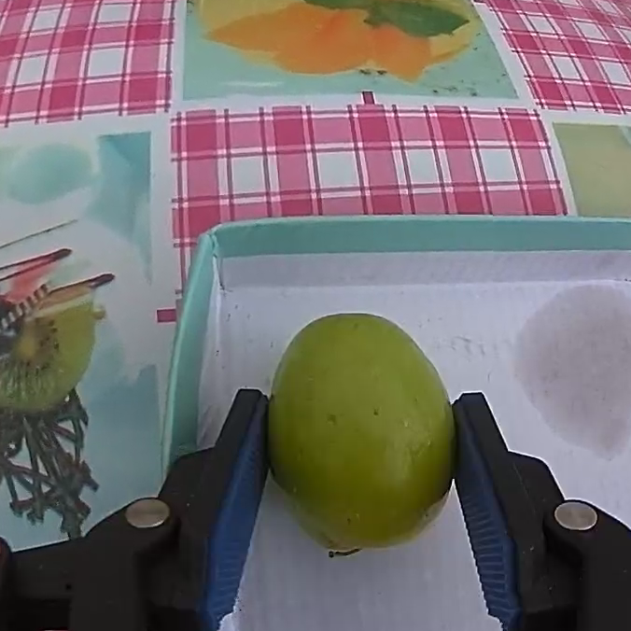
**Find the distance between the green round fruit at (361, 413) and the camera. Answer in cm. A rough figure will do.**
Somewhere near 10 centimeters.

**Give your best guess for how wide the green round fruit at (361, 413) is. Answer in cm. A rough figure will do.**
About 3 centimeters.

